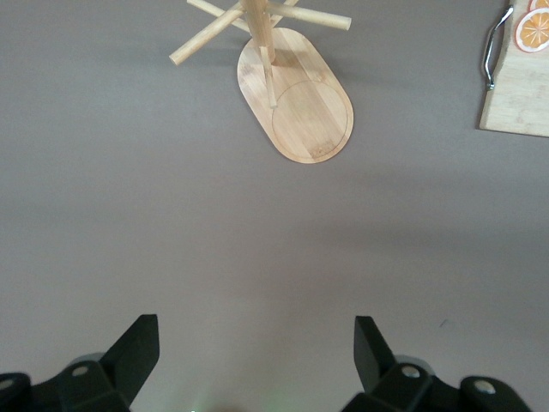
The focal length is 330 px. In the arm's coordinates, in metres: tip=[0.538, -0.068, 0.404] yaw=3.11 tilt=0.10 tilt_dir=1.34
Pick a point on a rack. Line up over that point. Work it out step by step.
Rack: at (300, 103)
Going straight down, the gripper lands at: (276, 201)
Offset right in the picture ≈ 0.042 m
Offset up in the picture ≈ 0.157 m
Picture right, in the arm's axes = (cos(yaw), sin(yaw)) = (cos(3.11), sin(3.11)) = (-1.000, 0.032)
Picture up, in the arm's axes = (-sin(yaw), cos(yaw)) = (-0.032, -1.000)
Move = offset right × picture right + offset up × picture up = 0.042 × (-1.000, 0.032) + 0.157 × (-0.032, -1.000) = (-0.047, -0.156) m
Goal = tip + move = (0.538, -0.068) + (-0.047, -0.156) = (0.491, -0.224) m
Distance to move = √((-0.047)² + (-0.156)²) = 0.163 m
Lined up to begin with (within 0.02 m)? 0.163 ≥ 0.02, so no
